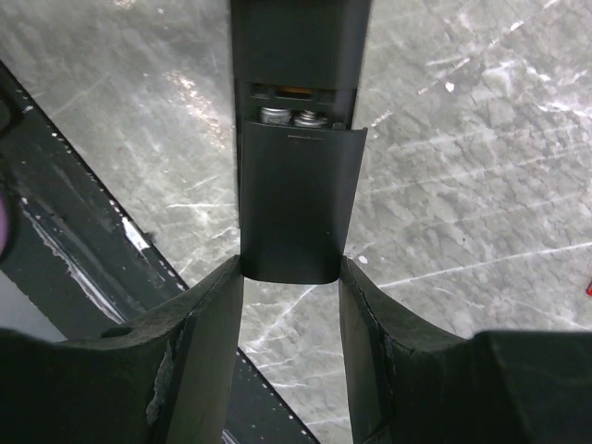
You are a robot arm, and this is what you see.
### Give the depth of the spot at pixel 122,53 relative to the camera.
25.8 centimetres

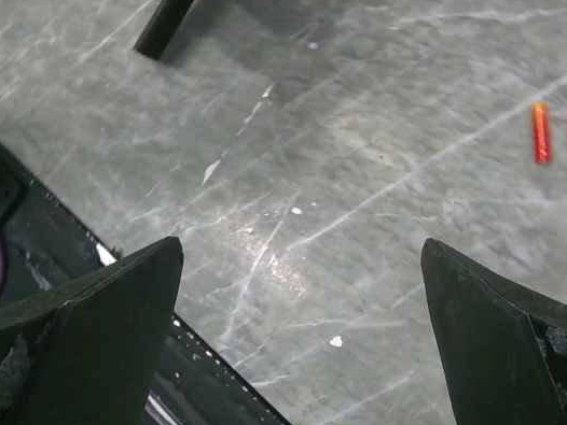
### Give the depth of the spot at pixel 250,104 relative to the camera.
37.1 centimetres

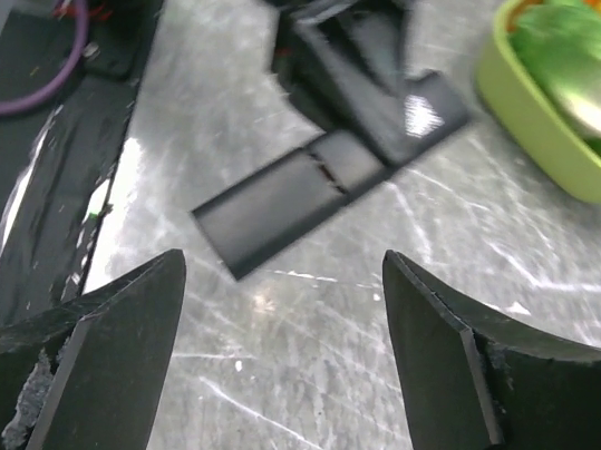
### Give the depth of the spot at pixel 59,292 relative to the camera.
34.6 centimetres

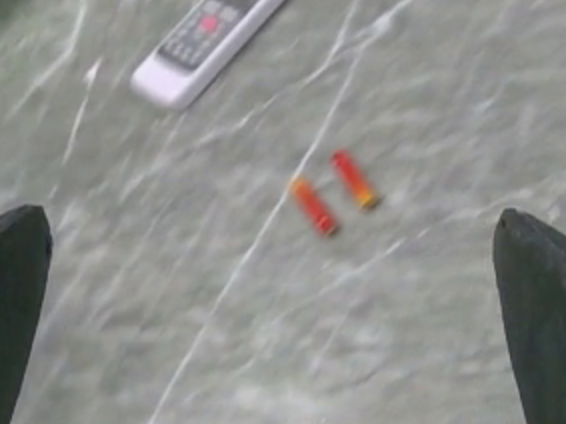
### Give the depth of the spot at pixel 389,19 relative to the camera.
53.4 centimetres

